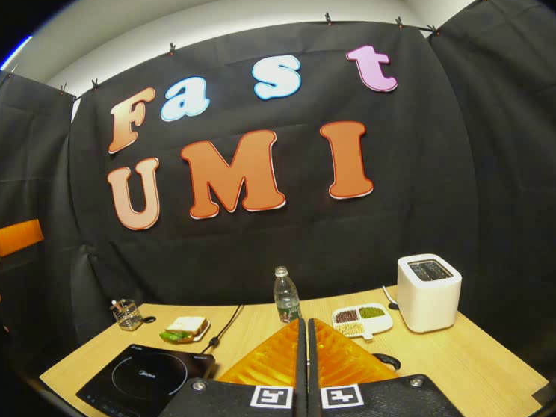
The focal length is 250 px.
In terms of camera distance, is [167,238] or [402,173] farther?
[167,238]

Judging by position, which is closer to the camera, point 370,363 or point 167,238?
point 370,363

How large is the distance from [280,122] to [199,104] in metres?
0.33

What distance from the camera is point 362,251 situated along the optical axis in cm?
76.1

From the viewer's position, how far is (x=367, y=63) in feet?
2.46

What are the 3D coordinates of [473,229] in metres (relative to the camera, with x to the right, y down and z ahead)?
(0.755, 0.088, 0.699)

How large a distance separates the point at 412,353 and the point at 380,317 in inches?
6.06

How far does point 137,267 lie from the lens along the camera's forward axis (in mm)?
847

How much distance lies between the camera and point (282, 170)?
30.69 inches

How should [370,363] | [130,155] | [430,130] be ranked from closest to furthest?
[370,363]
[430,130]
[130,155]

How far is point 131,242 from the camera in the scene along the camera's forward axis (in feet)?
2.76

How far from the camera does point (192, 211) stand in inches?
31.98

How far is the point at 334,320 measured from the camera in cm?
53.9

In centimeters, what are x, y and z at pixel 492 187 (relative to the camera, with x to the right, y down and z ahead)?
(77.7, -10.0, 61.2)

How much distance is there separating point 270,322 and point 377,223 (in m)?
0.49

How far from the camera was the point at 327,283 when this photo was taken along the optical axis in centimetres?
77.8

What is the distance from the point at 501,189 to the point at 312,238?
0.73m

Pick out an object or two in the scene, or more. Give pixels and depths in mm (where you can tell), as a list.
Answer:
- induction cooktop (145,382)
- toaster (429,292): 381 mm
- glass jar (126,313)
- water bottle (286,296)
